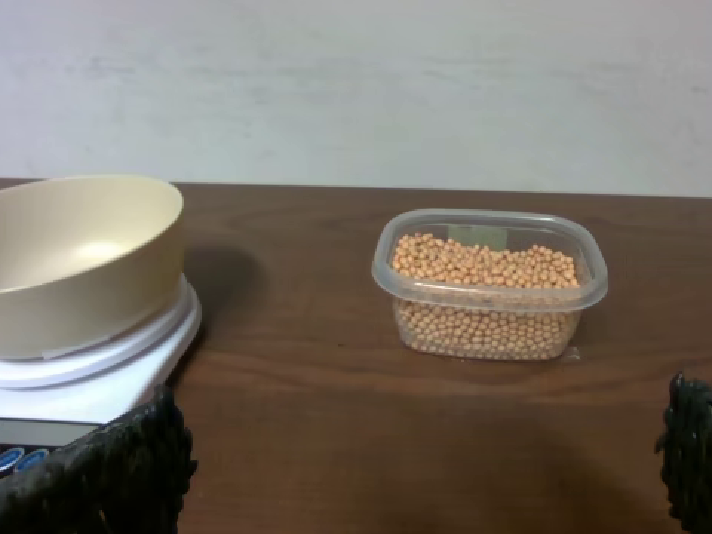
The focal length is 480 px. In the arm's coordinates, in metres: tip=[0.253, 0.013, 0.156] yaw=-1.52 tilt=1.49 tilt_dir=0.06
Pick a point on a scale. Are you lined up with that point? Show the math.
Scale: at (27, 405)
Spot straight below the gripper: below the picture
Gap right in the picture ~ -0.233 m
Gap up in the picture ~ 0.137 m
Picture right, in the arm's axes = (cos(yaw), sin(yaw)) = (cos(-1.52), sin(-1.52)) = (0.051, -0.999)
Picture up, in the arm's axes = (-sin(yaw), cos(yaw)) = (0.999, 0.051)
Move = gap right * picture right + gap up * picture up = -0.233 * (0.051, -0.999) + 0.137 * (0.999, 0.051) = (0.125, 0.240) m
Target = tip + move = (0.253, 0.013) + (0.125, 0.240) = (0.378, 0.253) m
Length of the move = sqrt(0.125**2 + 0.240**2) = 0.271 m
Lined up (within 0.02 m)? 0.271 >= 0.02, so no
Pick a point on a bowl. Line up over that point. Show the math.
Bowl: at (67, 244)
Spot straight below the gripper: below the picture
Gap right in the picture ~ -0.277 m
Gap up in the picture ~ 0.264 m
Picture right, in the arm's axes = (cos(yaw), sin(yaw)) = (cos(-1.52), sin(-1.52)) = (0.051, -0.999)
Picture up, in the arm's axes = (-sin(yaw), cos(yaw)) = (0.999, 0.051)
Move = gap right * picture right + gap up * picture up = -0.277 * (0.051, -0.999) + 0.264 * (0.999, 0.051) = (0.250, 0.290) m
Target = tip + move = (0.253, 0.013) + (0.250, 0.290) = (0.503, 0.303) m
Length of the move = sqrt(0.250**2 + 0.290**2) = 0.383 m
Already lined up (within 0.02 m)? 0.383 >= 0.02, so no
